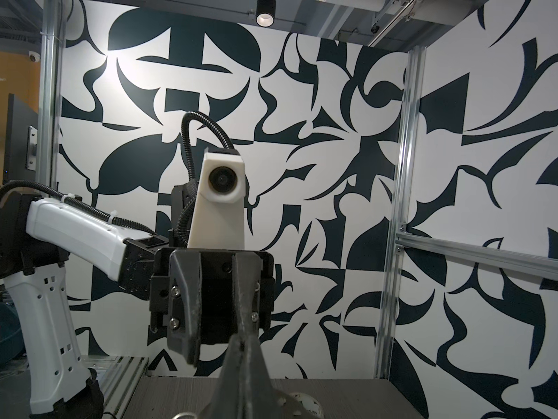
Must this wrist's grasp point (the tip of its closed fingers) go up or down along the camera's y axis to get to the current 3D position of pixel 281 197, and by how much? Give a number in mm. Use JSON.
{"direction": "up", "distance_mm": 84}

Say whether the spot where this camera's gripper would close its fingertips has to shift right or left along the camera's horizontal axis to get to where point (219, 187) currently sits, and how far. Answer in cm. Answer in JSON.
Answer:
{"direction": "left", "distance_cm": 3.3}

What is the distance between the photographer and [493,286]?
55.5 cm

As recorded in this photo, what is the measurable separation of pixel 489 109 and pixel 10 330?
1354mm

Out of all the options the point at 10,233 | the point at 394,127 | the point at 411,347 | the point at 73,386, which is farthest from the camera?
the point at 394,127

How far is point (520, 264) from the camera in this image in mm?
495

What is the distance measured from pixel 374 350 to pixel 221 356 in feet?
1.629

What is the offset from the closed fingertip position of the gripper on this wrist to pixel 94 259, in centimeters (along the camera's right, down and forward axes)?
(-23.9, 1.4, 19.6)

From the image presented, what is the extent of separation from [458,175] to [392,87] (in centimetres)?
32.8

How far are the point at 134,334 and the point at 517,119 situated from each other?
3.373 ft

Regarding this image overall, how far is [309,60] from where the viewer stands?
72.8cm

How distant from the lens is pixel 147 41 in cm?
61.2

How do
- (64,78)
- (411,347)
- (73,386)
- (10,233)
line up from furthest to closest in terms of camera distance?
(411,347) → (64,78) → (73,386) → (10,233)

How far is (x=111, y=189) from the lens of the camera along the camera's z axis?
600 mm

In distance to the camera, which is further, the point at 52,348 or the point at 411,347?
the point at 411,347

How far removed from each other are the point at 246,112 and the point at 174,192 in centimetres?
48.4

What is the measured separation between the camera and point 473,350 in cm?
57.7

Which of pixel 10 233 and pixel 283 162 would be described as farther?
pixel 283 162

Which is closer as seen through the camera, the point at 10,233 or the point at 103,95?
the point at 10,233

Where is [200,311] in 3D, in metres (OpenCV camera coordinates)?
(-0.045, 0.054, 0.127)

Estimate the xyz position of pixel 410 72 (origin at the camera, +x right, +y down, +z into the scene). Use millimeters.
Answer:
(395, -395, 797)

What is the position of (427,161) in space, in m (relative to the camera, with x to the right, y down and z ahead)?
(0.410, -0.128, 0.738)

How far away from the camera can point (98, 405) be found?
33.7cm

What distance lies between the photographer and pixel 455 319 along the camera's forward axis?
2.033 ft

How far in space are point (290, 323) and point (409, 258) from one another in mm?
401

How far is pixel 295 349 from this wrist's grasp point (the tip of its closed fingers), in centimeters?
75.5

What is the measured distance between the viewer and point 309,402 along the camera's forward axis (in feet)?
1.804
